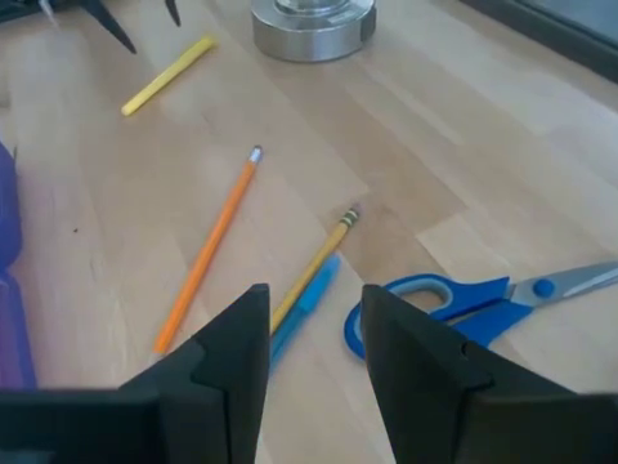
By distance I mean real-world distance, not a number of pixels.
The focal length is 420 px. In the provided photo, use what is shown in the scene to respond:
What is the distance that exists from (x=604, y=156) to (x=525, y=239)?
0.10 metres

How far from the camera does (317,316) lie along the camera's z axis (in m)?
0.24

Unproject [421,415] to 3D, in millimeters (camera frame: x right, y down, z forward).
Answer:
(20, 33, 76)

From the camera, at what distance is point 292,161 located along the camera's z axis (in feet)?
1.04

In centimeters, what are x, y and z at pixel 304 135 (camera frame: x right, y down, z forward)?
(-0.4, -7.6, 33.5)

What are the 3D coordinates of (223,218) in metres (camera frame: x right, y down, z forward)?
(-0.058, -0.009, 0.281)

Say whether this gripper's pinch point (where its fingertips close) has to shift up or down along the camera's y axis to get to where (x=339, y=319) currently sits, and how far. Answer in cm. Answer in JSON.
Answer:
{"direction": "down", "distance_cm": 3.0}

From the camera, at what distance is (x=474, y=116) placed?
13.37 inches

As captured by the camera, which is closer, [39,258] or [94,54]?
[39,258]

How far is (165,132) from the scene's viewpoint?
34.8 centimetres

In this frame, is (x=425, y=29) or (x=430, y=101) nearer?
(x=430, y=101)

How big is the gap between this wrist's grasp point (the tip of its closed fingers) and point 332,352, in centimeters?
12.6

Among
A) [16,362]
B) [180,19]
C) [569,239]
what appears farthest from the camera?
[180,19]

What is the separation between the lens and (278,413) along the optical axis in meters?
0.21

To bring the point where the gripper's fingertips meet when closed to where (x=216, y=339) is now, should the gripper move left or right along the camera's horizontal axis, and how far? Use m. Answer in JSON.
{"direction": "left", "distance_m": 0.020}

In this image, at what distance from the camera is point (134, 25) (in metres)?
0.47

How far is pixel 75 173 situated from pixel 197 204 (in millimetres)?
113

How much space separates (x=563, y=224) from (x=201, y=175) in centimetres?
24.8

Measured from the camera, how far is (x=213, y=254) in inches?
10.54

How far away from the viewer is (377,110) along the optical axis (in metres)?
0.35

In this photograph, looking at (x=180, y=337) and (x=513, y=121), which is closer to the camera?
(x=180, y=337)

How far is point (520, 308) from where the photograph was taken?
231 mm

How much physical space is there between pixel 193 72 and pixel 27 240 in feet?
0.72

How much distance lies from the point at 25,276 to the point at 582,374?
0.33 m

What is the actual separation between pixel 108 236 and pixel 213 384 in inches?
10.08

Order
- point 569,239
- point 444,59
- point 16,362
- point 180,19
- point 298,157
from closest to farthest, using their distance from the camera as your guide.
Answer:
point 16,362 → point 569,239 → point 298,157 → point 444,59 → point 180,19

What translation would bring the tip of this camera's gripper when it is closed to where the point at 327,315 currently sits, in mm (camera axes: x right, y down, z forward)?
(7, 29, 130)
